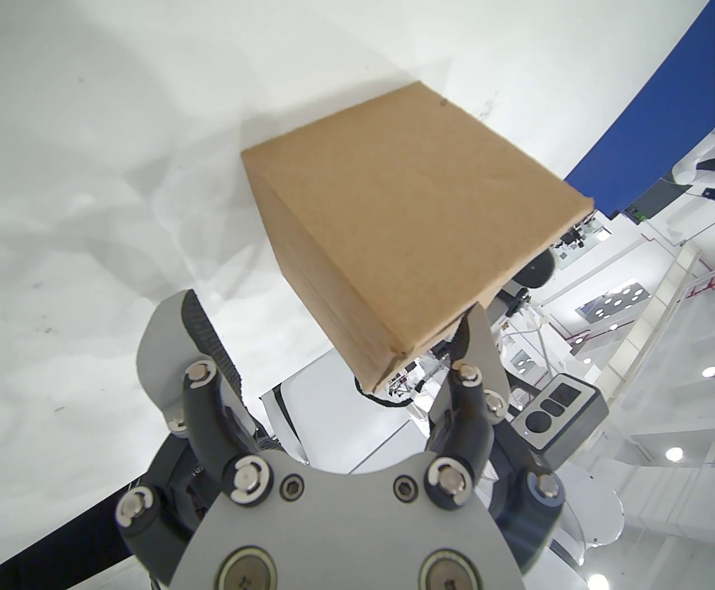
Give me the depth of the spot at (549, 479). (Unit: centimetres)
6.7 centimetres
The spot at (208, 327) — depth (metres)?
0.099 metres
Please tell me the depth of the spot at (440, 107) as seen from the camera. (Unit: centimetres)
9.4 centimetres
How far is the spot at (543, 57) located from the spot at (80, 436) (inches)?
13.7 inches
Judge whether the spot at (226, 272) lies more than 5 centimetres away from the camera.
Yes
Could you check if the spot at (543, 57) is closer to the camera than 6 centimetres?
No
